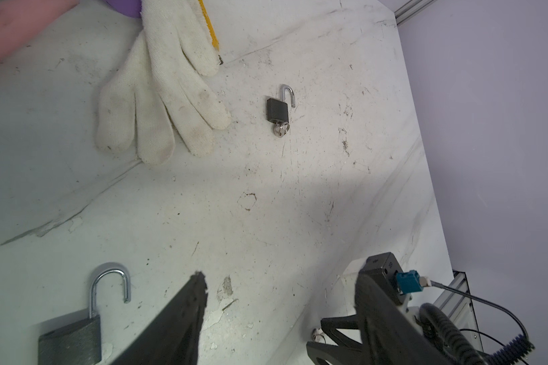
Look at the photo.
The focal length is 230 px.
Horizontal move in the image needed to bring the white work glove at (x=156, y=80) to the pink roll: left.
Vertical direction in the photo, the pink roll to the white work glove: down.
